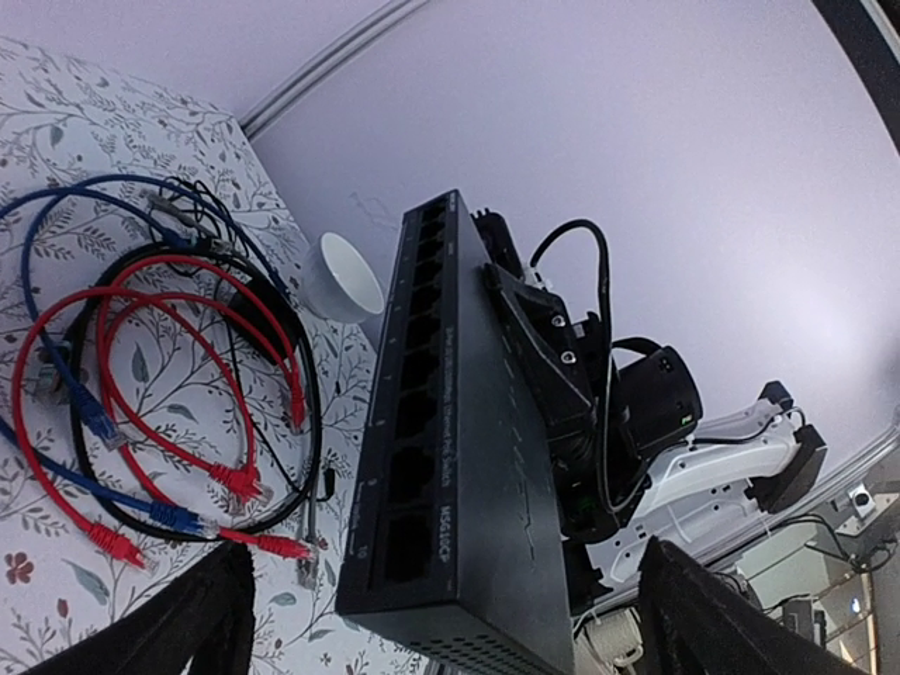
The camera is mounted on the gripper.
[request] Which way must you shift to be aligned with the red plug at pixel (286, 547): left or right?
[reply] left
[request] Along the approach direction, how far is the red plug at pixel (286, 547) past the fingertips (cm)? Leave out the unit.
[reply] 13.3
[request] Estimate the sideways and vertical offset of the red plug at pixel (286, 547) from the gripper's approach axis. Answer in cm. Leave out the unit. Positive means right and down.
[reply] (-10.7, 16.6)
